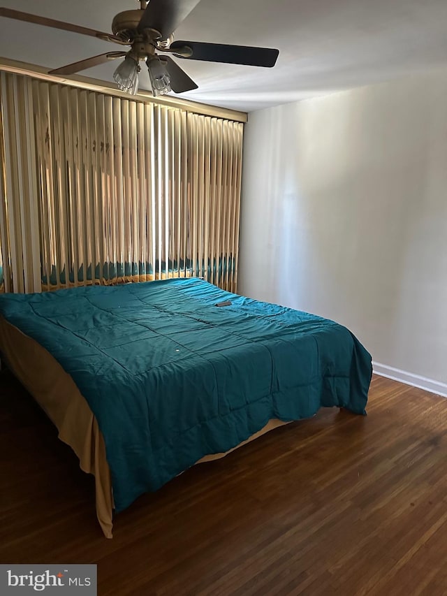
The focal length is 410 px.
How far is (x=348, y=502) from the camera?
2.08 metres

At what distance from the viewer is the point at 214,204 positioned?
459 centimetres

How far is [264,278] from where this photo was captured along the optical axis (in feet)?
15.5

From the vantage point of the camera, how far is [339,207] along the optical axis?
151 inches

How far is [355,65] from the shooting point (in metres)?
2.96

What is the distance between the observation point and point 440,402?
10.5ft

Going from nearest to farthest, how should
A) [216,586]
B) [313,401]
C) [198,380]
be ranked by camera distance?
[216,586], [198,380], [313,401]

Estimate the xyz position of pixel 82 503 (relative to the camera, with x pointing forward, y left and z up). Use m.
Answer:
(2.02, 0.69, -1.00)

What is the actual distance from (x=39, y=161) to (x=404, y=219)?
302 cm

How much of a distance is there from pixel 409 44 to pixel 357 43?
1.06 ft

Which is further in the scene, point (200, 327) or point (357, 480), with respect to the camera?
point (200, 327)

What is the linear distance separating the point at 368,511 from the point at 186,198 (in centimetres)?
331

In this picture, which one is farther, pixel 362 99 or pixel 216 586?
pixel 362 99

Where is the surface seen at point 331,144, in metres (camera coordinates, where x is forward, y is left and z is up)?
(3.86, -1.00, 1.43)

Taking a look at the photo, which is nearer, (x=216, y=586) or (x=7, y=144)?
(x=216, y=586)

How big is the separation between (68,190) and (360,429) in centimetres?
298

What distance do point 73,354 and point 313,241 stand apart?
107 inches

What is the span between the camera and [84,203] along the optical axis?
144 inches

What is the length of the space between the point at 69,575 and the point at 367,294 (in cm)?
305

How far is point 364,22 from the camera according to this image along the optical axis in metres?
2.26

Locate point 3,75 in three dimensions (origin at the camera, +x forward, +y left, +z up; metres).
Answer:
(3.12, 1.66, 1.67)

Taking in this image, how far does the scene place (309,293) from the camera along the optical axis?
4234 mm

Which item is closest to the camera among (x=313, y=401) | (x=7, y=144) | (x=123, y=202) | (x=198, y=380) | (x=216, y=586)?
(x=216, y=586)
